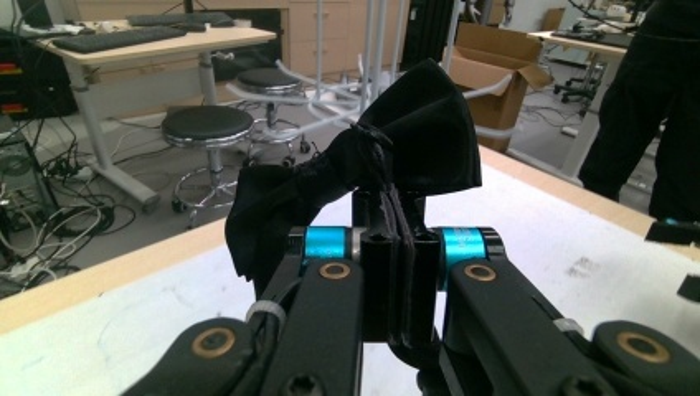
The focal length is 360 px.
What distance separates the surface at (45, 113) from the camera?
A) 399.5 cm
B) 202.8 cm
B) 202.8 cm
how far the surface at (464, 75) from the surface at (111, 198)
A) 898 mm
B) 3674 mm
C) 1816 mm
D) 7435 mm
C) 1816 mm
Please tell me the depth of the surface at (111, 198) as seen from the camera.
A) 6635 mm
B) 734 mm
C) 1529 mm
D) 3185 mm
C) 1529 mm
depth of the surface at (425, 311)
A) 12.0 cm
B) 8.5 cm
B) 8.5 cm
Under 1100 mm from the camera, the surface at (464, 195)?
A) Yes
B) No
A) Yes
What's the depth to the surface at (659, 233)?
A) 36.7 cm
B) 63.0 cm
A) 36.7 cm
